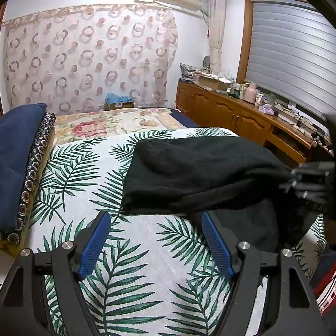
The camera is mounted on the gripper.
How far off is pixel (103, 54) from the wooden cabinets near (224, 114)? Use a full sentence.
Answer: Taking depth into account, the wooden cabinets near (224, 114) and pixel (103, 54) are 1.49 meters apart.
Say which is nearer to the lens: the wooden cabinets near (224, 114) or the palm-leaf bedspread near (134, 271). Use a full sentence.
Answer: Comparing the wooden cabinets near (224, 114) and the palm-leaf bedspread near (134, 271), the smaller distance from the camera belongs to the palm-leaf bedspread.
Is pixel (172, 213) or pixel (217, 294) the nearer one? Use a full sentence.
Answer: Depth-wise, of pixel (172, 213) and pixel (217, 294), the nearer is pixel (217, 294).
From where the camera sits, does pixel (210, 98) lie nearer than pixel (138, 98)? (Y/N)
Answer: Y
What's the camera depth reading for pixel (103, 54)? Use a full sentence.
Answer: The camera depth at pixel (103, 54) is 1.37 meters.
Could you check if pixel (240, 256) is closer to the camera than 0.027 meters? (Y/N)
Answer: N
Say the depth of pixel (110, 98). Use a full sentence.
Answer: Pixel (110, 98) is at a depth of 1.67 meters.
